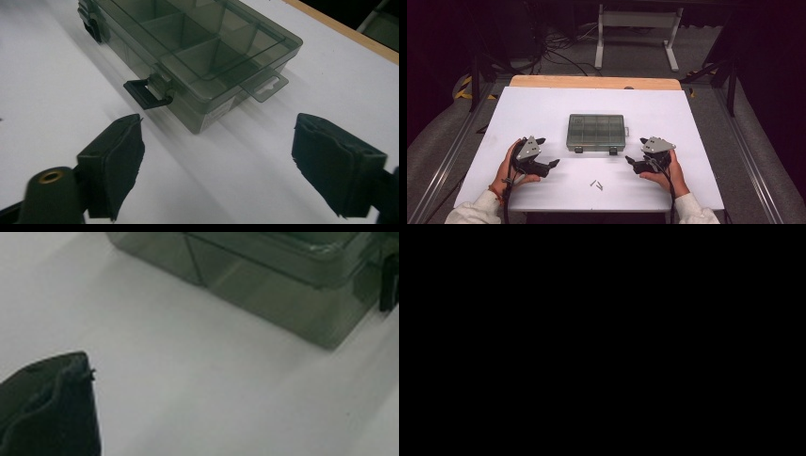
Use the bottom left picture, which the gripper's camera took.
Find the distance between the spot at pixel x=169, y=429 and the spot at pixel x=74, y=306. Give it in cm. Approximately 8.4 cm.
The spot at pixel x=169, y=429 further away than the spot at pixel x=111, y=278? No.
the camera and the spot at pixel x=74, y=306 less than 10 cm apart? No.
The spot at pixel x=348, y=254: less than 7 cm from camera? No.
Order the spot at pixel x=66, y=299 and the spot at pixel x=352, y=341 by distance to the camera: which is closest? The spot at pixel x=352, y=341.
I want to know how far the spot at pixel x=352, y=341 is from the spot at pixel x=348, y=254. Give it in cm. Approximately 4.1 cm.
